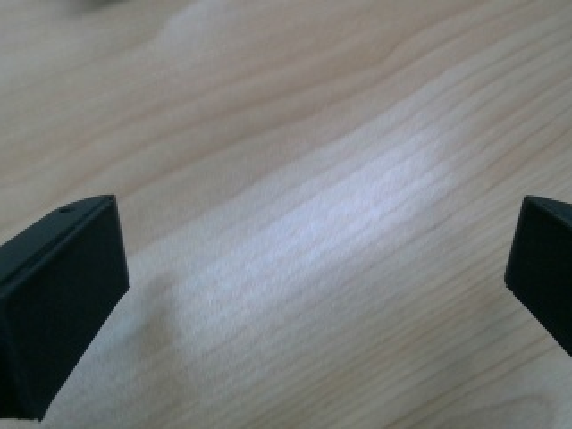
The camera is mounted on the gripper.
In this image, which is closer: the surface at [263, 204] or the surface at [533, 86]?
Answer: The surface at [263, 204]
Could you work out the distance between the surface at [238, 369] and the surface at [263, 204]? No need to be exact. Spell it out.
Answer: Fifty millimetres
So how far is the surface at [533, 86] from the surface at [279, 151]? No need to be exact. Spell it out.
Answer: One hundred nine millimetres
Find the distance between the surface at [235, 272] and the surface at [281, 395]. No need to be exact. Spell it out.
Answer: Thirty-seven millimetres
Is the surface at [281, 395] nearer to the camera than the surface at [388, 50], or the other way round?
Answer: The surface at [281, 395]
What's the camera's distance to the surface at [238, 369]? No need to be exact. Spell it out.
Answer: One hundred six millimetres
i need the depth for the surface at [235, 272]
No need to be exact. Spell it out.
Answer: One hundred seventeen millimetres
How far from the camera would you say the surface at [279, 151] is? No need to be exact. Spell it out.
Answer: One hundred thirty-six millimetres
